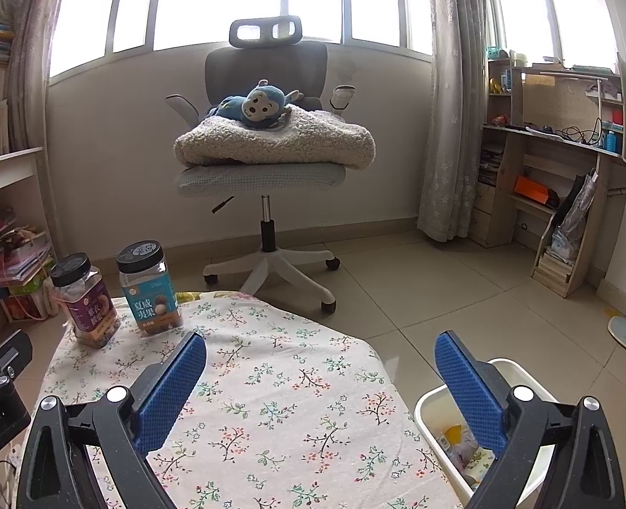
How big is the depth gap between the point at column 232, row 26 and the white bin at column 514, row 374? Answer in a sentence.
From the viewpoint, the point at column 232, row 26 is farther than the white bin at column 514, row 374 by approximately 514 mm.
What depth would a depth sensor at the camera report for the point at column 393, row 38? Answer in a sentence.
Along the camera's viewing axis, the point at column 393, row 38 is 1193 mm out.
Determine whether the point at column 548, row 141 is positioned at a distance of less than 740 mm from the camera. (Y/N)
N
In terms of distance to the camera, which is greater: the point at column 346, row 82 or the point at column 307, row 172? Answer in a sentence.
Seen from the camera, of the point at column 346, row 82 and the point at column 307, row 172 the further one is the point at column 346, row 82.
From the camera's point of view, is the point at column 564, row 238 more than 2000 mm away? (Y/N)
N
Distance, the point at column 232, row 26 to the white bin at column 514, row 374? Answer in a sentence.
Between the point at column 232, row 26 and the white bin at column 514, row 374, the distance is 1453 mm.
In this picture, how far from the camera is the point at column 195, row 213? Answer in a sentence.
Measured from the camera, the point at column 195, row 213 is 1275 mm away.
